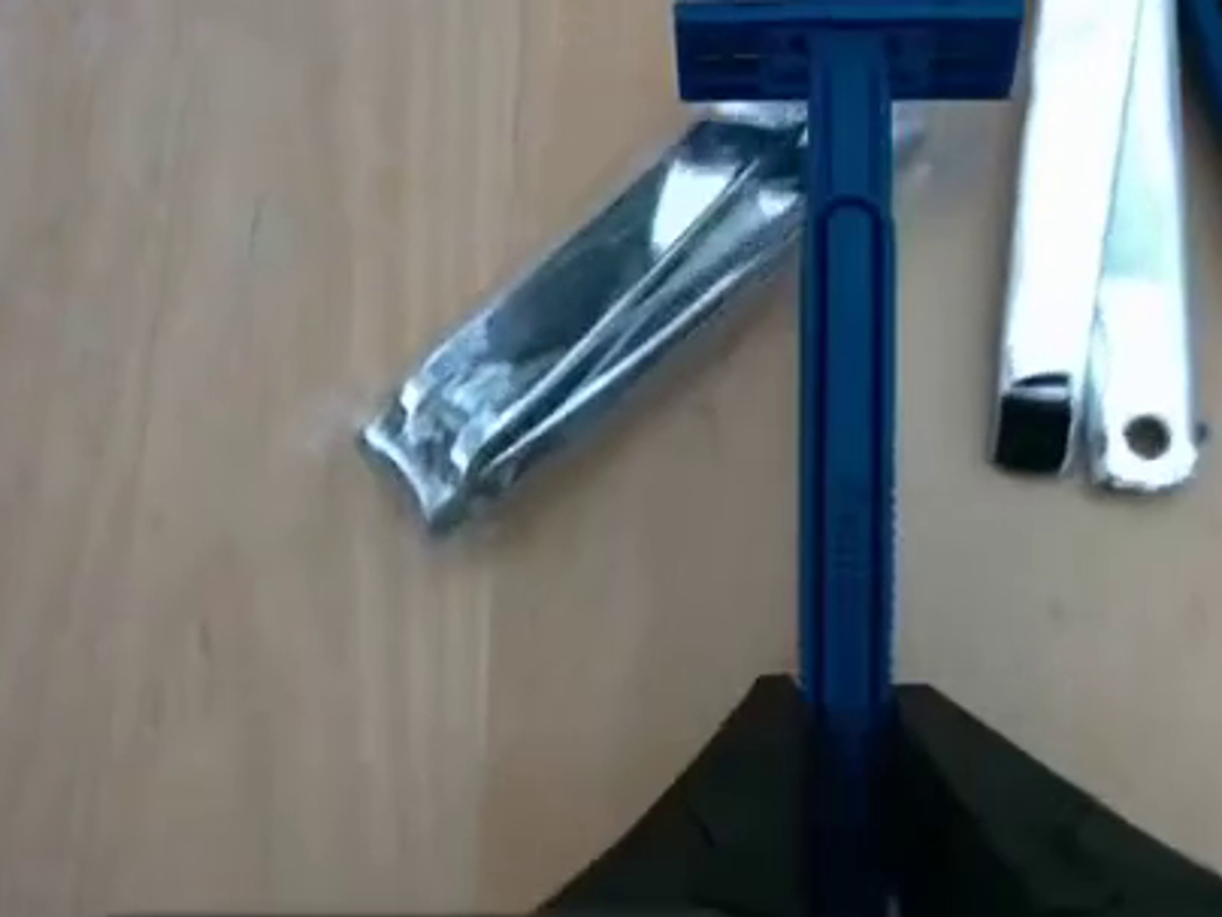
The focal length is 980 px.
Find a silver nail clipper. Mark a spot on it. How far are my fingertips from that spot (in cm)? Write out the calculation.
Where the fingertips would meet: at (833, 715), depth: about 10.9 cm
Silver nail clipper: at (585, 328), depth: about 11.4 cm
Forward = object depth - fingertip depth = 11.4 - 10.9 = 0.5 cm
Right of the fingertips: about -2.8 cm
Down from the fingertips: about -4.4 cm
Distance = sqrt(forward^2 + right^2 + down^2) = sqrt(0.5^2 + (-2.8)^2 + (-4.4)^2) = 5.2 cm
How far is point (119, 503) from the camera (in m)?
0.120
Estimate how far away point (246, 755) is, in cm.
11.2
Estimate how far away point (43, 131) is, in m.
0.133
